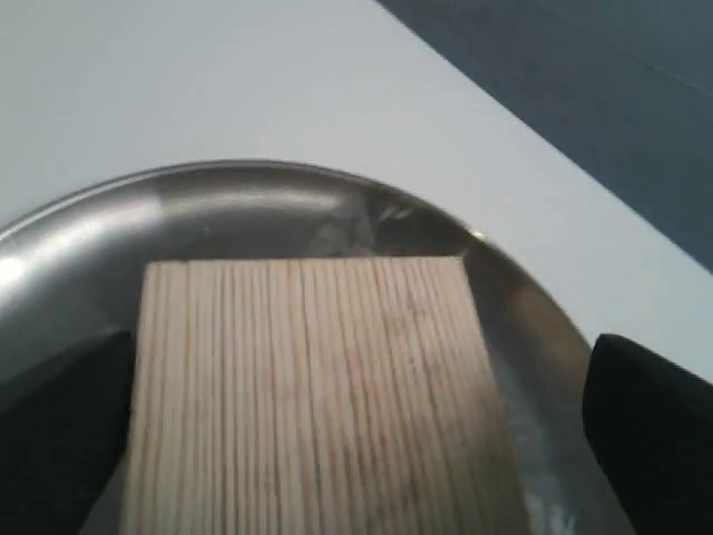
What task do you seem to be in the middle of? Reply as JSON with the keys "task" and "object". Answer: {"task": "placing an object in a round metal dish or picking it up from there", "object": "wooden block"}
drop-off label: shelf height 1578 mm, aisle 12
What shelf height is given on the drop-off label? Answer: The label gives a shelf height of 1578 mm.
depth from camera for the plate @ <222, 212> Answer: 9.0 in
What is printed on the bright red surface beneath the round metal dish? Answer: The surface is white, with no print visible.
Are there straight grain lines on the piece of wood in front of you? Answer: Yes, straight grain lines run along the wood.
how far away is the spot at <173, 408> from the camera in this shot Answer: 4.4 in
